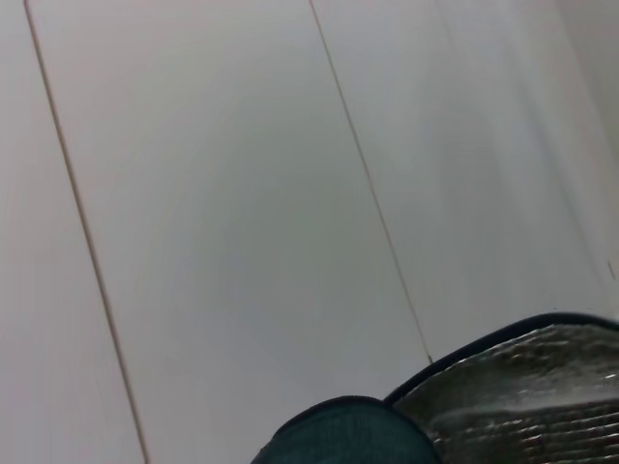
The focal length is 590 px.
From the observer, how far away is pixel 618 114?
163.0 cm

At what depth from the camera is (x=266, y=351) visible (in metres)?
0.529

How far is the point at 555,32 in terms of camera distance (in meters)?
1.560

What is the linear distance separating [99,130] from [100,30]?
0.311 feet

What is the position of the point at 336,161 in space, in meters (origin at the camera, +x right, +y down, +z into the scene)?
(0.038, -0.086, 0.688)

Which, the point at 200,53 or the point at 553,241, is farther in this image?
the point at 553,241

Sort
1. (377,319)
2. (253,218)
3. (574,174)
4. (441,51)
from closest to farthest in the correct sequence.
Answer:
(253,218) < (377,319) < (441,51) < (574,174)

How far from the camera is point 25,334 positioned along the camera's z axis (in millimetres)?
389

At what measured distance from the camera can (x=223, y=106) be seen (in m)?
0.581

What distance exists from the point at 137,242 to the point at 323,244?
0.223 metres

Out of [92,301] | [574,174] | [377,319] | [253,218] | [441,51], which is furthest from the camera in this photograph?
[574,174]

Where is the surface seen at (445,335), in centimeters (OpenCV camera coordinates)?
(17.9, 12.8, 74.6)

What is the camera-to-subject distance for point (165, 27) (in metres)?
0.557

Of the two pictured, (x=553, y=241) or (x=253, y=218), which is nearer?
(x=253, y=218)

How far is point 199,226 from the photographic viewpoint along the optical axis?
51.7cm

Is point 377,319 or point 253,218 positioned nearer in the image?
point 253,218

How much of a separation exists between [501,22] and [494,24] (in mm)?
47

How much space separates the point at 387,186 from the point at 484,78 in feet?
1.502

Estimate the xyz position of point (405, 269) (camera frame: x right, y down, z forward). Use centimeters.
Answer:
(12.6, 4.2, 72.7)

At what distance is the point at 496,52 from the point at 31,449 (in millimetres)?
1090

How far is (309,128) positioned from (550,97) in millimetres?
897

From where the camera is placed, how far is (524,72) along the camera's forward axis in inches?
49.76

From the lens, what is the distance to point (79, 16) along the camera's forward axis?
0.491 meters
